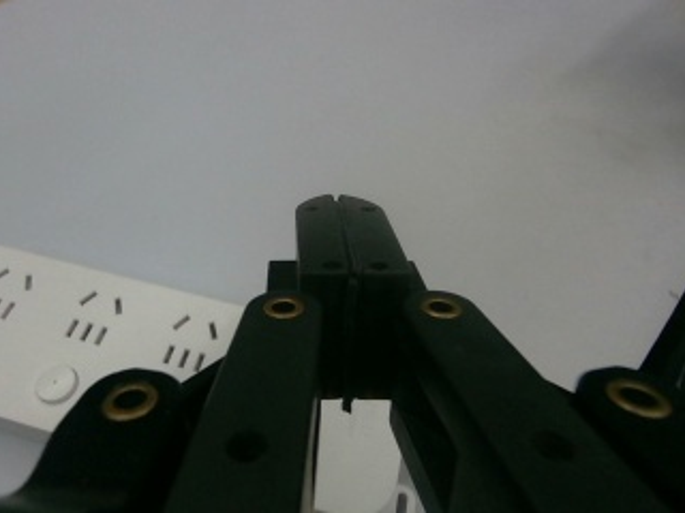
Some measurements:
In this picture, how far from the camera is the white power strip located at (52,338)? Answer in a sentence. From the viewpoint of this photo, the white power strip located at (52,338) is 17.9 cm away.
distance camera the spot at (420,263)
Answer in a sentence. From where the picture was taken, the spot at (420,263) is about 25.4 cm away.
Out of the spot at (298,276) and the spot at (649,351), which is closer in? Answer in a sentence. Of the spot at (298,276) and the spot at (649,351), the camera is closer to the spot at (298,276).
Does the camera see the spot at (16,244) at a greater distance than the spot at (448,338)? Yes.
Work out how far the spot at (514,249) is from the camera's viewpoint. Answer in a sentence. The camera is separated from the spot at (514,249) by 26.6 cm.
